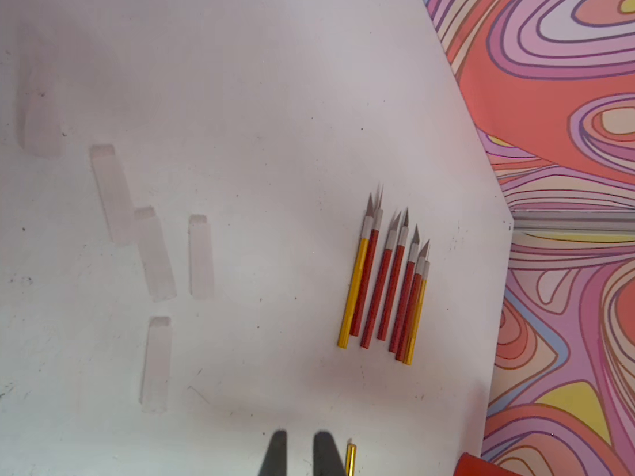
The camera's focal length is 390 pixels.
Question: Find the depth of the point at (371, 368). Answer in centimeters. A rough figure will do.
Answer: 38

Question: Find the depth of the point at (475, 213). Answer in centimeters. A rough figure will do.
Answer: 62

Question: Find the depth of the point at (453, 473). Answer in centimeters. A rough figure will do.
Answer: 58

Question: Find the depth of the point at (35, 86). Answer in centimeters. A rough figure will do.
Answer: 15

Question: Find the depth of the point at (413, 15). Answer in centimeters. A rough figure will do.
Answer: 42

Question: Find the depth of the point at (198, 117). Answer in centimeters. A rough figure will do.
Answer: 22

